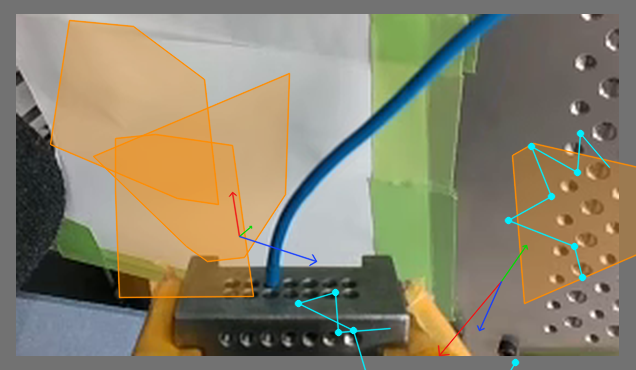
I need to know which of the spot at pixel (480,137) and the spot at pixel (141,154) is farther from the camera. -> spot at pixel (141,154)
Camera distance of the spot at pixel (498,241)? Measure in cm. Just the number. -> 32.8
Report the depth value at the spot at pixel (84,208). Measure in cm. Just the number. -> 48.3
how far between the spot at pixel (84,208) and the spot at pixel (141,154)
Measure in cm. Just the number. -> 10.0
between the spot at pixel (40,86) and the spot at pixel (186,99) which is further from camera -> spot at pixel (40,86)
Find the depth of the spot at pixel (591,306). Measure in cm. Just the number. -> 33.2
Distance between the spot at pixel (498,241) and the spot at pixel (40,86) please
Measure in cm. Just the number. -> 30.8
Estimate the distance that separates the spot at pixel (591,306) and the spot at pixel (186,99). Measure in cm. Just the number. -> 23.6
